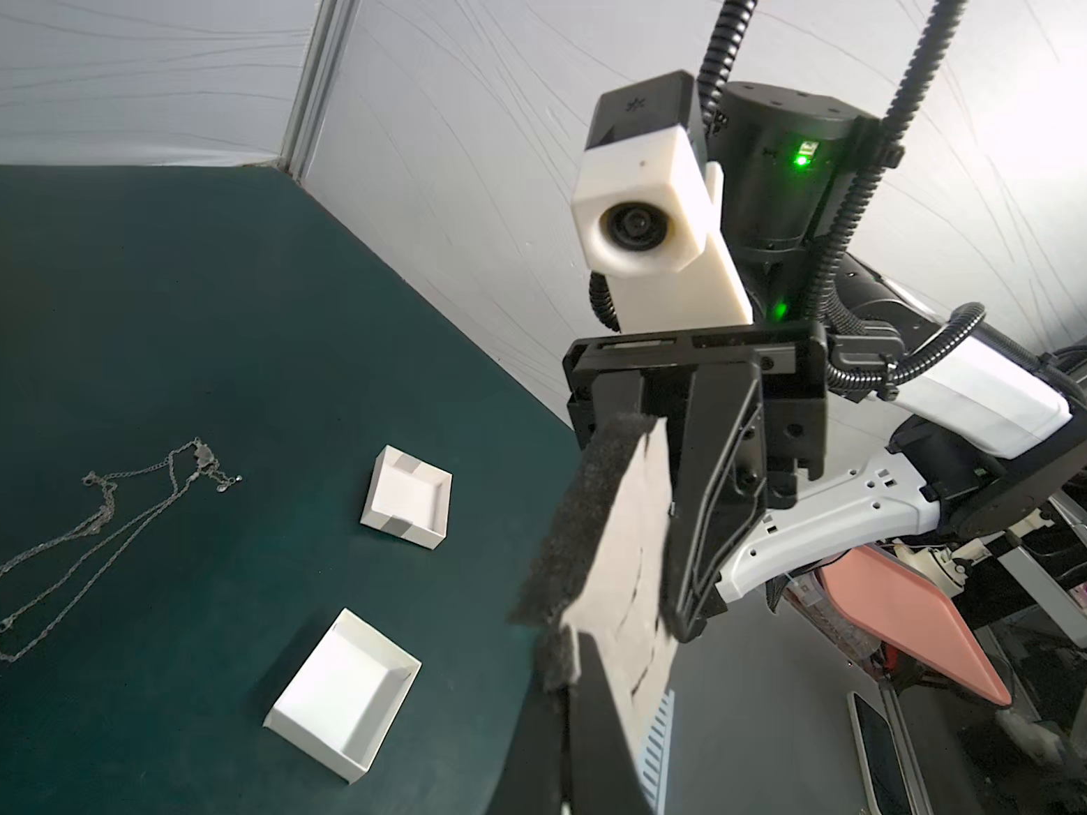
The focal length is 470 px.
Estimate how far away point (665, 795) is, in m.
0.437
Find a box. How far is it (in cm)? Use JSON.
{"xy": [340, 702], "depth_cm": 33.6}
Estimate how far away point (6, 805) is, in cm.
23.0
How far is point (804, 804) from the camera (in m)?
0.531
